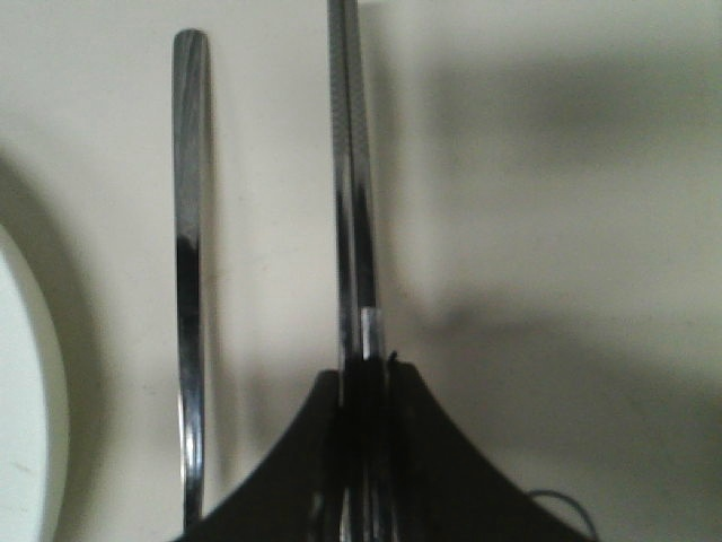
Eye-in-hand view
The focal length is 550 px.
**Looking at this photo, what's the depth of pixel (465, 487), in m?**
0.072 m

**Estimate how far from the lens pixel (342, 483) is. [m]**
0.106 m

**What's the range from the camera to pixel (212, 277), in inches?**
6.0 in

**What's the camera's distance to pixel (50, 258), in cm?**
15.7 cm

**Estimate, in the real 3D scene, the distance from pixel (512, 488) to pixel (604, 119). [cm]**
10.3 cm

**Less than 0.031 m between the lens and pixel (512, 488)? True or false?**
false

